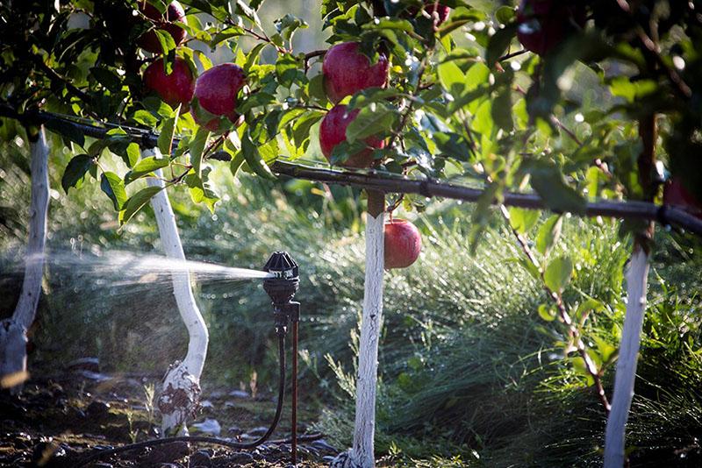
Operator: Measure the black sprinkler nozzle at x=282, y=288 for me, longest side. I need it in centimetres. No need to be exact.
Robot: 11
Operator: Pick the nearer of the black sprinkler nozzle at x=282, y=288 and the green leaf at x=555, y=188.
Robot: green leaf
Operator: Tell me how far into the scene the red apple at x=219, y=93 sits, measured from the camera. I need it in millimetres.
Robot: 1202
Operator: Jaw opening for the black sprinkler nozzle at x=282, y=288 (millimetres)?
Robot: 46
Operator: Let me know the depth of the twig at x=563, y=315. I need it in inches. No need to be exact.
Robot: 45
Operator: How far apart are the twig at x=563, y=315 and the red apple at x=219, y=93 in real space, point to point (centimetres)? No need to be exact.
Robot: 48
